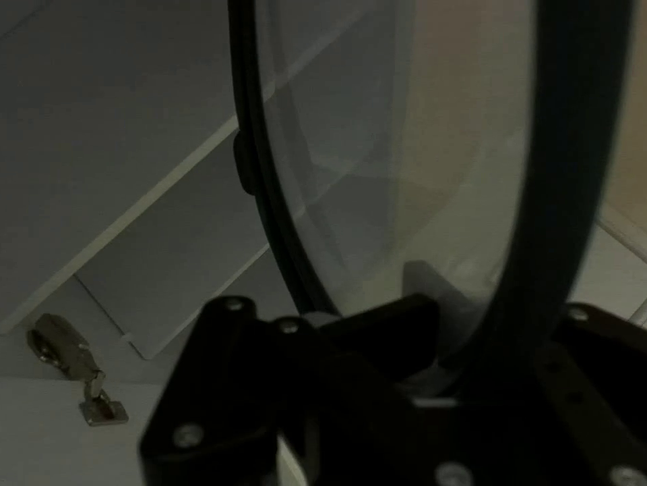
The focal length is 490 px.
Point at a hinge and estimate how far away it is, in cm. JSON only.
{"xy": [68, 347], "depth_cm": 40.0}
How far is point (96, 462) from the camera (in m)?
0.34
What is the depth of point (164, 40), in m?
0.43
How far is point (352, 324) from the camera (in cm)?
12.0
